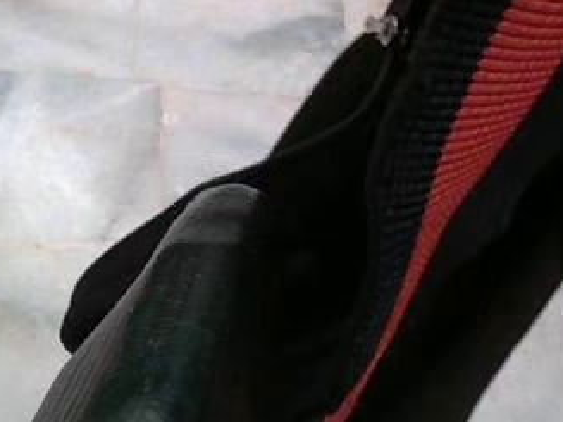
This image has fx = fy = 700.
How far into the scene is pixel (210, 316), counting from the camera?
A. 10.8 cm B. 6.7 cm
B.
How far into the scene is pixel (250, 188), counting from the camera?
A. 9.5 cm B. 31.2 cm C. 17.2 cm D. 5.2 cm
A.
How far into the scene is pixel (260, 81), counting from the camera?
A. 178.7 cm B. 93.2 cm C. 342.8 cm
B.
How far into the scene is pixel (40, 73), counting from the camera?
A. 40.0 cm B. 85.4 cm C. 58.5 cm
B.
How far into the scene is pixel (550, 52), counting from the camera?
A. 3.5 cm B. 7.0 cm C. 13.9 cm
B.
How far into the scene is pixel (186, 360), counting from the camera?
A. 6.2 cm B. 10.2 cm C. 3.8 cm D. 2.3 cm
A.
